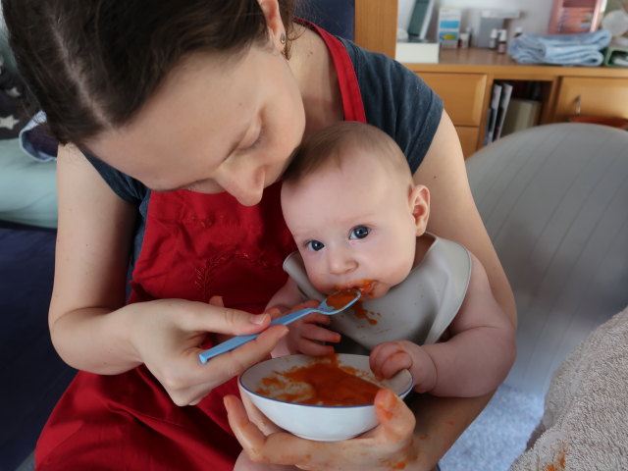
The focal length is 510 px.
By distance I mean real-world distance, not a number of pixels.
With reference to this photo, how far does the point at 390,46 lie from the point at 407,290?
0.90m

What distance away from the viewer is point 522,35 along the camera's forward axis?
254 centimetres

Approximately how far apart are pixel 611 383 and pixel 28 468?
1243 mm

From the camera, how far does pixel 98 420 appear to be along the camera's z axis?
86cm

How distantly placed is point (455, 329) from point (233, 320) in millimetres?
403

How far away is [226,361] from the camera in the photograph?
63cm

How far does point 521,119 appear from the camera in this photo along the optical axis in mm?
2658

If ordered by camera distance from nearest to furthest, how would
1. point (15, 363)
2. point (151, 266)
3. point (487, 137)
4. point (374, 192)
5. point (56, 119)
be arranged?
point (56, 119)
point (374, 192)
point (151, 266)
point (15, 363)
point (487, 137)

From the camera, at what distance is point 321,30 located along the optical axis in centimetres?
94

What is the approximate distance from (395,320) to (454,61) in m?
2.07

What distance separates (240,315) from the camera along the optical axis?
62 centimetres

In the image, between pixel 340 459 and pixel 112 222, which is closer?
pixel 340 459

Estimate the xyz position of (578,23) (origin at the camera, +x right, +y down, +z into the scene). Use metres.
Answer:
(1.31, -1.05, 2.51)

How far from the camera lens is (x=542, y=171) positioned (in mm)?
1213

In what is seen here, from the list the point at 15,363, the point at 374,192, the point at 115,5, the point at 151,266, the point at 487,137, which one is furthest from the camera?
the point at 487,137

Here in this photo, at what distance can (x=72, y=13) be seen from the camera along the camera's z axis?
1.59ft

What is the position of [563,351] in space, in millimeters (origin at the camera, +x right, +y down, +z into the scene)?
(572, 266, 1160)

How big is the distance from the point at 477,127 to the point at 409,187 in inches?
78.7

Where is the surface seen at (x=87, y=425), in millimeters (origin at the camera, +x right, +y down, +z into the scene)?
(-378, 318, 847)

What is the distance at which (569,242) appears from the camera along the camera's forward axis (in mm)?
1109

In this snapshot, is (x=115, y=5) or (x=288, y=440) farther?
(x=288, y=440)

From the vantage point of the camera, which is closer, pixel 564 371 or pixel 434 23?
pixel 564 371

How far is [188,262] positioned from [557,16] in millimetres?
2463
